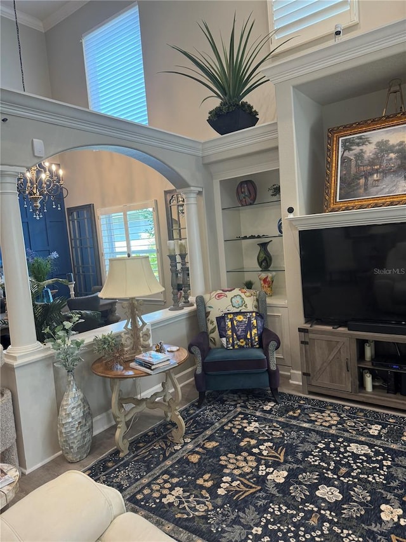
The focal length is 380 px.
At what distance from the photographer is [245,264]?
15.7 ft

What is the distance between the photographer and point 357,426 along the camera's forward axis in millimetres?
2863

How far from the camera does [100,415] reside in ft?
10.4

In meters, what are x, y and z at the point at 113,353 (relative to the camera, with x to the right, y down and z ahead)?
(-0.69, 0.64, 2.92)

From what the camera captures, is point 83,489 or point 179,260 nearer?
point 83,489

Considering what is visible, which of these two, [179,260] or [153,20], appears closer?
[179,260]

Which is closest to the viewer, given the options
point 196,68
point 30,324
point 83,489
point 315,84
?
point 83,489

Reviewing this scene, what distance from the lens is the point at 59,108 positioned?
9.21 ft

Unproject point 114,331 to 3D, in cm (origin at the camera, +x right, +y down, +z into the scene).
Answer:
(-78, 54, 333)

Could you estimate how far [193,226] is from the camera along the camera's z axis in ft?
14.2

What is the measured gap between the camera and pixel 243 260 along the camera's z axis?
480 cm

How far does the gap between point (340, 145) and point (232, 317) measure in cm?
186

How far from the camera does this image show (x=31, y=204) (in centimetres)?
698

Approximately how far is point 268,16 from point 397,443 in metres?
4.08

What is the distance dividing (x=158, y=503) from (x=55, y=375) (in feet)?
3.96

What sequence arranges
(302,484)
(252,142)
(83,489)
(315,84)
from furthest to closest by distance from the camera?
(252,142) > (315,84) > (302,484) > (83,489)

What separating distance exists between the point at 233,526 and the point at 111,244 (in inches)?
198

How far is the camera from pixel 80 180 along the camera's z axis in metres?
6.75

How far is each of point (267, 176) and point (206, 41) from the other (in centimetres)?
201

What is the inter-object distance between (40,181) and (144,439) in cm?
372

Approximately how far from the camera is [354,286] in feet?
10.6

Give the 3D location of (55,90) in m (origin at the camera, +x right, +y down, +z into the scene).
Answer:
(-2.71, -3.31, 6.95)

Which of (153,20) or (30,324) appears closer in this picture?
(30,324)
